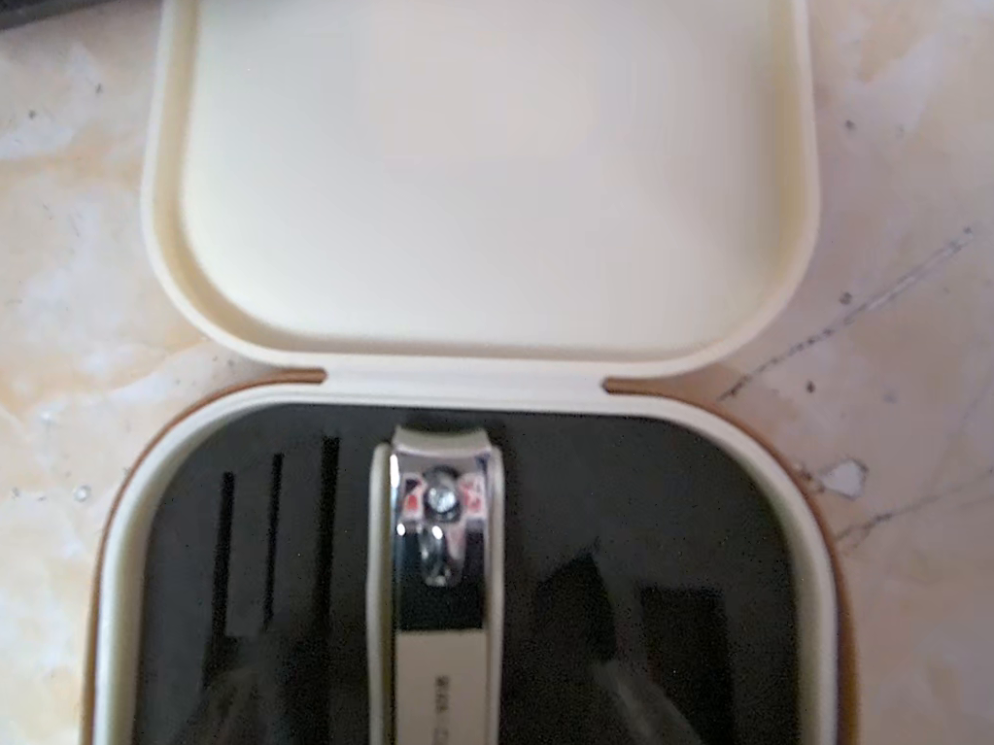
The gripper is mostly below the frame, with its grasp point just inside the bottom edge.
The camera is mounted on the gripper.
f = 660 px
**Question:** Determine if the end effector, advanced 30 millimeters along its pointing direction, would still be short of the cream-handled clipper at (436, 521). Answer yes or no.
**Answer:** no

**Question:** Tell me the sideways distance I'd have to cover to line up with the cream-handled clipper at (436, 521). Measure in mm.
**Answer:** Probably 3 millimeters right.

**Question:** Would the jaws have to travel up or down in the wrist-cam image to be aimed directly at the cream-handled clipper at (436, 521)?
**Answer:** Up from the camera's view.

